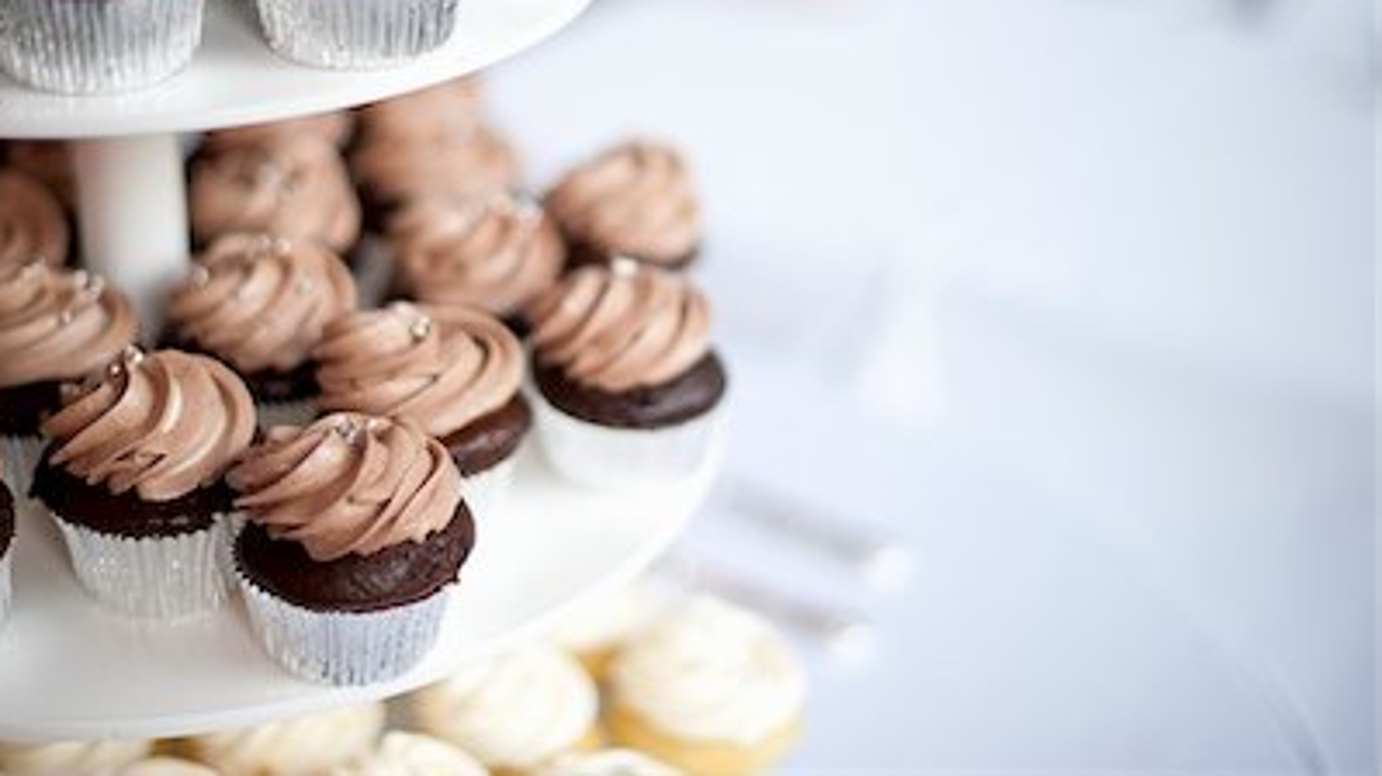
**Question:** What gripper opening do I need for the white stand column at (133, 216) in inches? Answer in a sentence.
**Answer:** My estimate is 1.3 inches.

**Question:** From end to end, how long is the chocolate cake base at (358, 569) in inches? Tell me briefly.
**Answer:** About 2.6 inches, I think.

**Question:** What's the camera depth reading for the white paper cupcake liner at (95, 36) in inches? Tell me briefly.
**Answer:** Looks like 36.2 inches.

